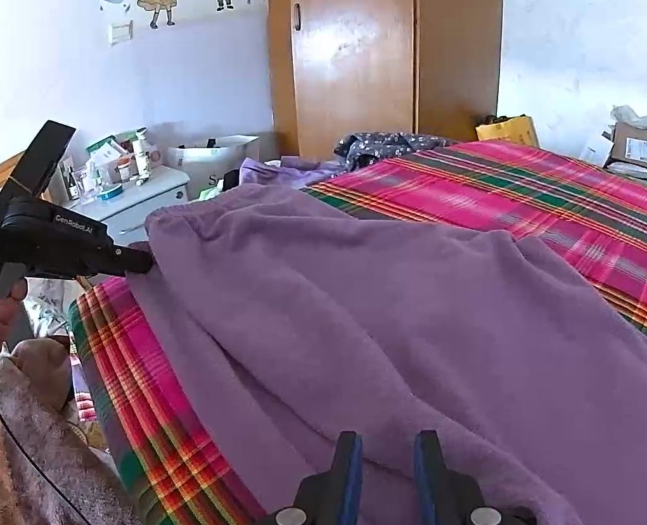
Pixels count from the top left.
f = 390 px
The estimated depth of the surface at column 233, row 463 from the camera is 154 millimeters.
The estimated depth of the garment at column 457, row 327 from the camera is 192 millimeters.
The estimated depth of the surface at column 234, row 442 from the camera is 162 millimeters.
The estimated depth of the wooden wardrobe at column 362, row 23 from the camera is 1082 millimeters.
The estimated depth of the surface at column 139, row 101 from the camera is 1360 millimeters.
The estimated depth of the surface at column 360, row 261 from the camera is 259 millimeters.
